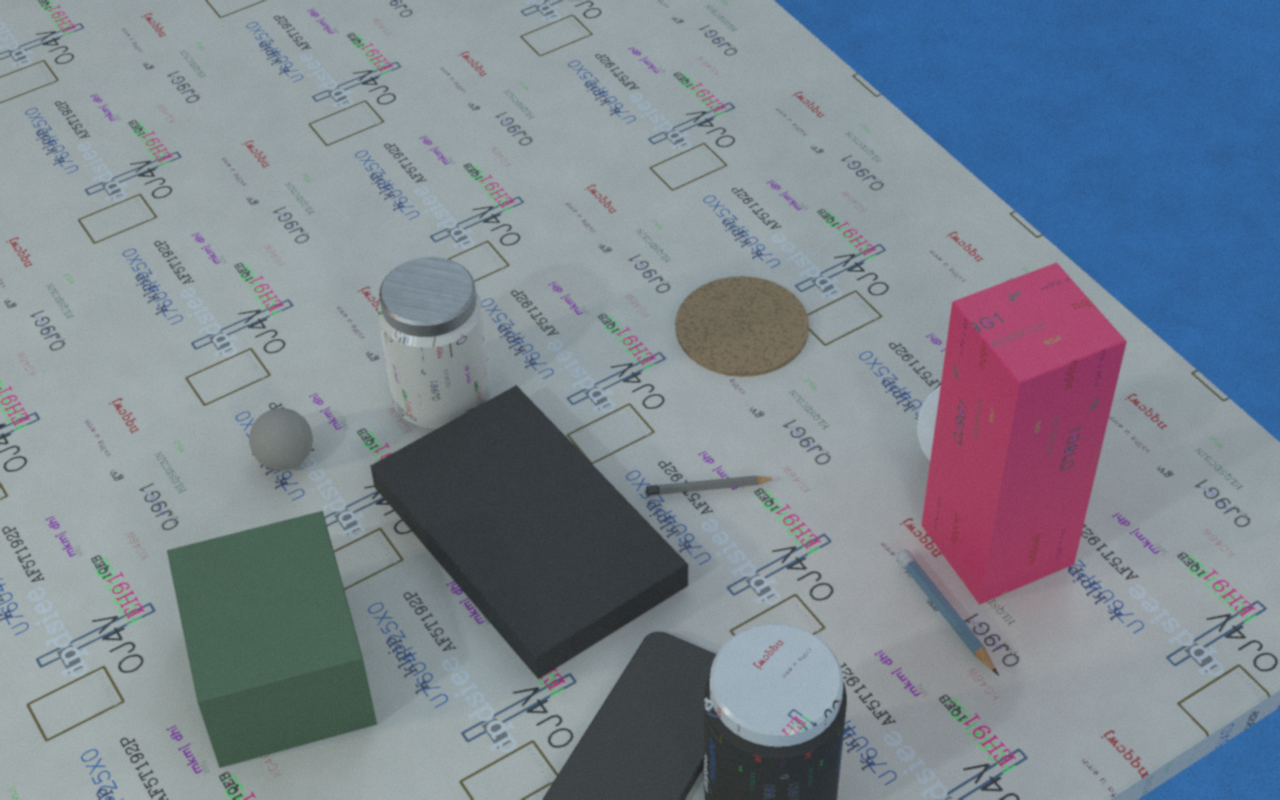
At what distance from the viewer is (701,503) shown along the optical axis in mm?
1354

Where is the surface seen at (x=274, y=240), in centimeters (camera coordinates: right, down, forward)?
(-27.8, -12.1, 153.2)

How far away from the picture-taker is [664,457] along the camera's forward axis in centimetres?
138.2

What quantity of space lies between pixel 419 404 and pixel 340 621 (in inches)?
8.61

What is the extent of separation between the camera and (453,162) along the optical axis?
158.7 centimetres

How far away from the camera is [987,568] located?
1265mm

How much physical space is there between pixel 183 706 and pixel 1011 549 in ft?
1.729

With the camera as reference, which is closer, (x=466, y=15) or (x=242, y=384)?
(x=242, y=384)

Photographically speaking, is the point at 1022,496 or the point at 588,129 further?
the point at 588,129

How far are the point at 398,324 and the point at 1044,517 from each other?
43.6 centimetres

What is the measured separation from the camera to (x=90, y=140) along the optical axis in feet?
5.291

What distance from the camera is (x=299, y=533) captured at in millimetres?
1250

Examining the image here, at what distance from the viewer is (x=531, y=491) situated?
133.2 cm

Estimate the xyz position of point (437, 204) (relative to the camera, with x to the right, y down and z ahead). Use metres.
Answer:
(-0.156, -0.151, 1.555)

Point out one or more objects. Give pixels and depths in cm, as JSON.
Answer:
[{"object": "ball", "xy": [280, 439], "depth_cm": 135.0}]

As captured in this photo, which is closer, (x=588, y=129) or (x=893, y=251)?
(x=893, y=251)

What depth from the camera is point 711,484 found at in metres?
1.357

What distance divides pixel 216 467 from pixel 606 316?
30.1 cm
